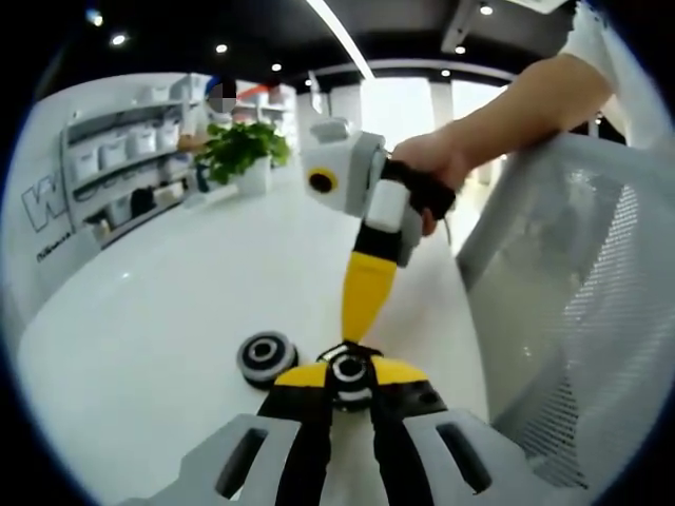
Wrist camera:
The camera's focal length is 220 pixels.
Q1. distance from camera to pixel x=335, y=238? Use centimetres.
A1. 33.3 centimetres

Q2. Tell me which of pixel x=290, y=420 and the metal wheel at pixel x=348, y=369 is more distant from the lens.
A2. The metal wheel at pixel x=348, y=369

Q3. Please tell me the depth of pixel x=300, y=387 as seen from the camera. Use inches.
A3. 3.1 inches

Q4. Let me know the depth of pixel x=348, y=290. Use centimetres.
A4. 12.1 centimetres

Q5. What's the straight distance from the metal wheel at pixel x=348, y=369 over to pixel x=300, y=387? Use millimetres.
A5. 51 millimetres

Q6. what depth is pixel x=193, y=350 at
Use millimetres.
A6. 156 millimetres

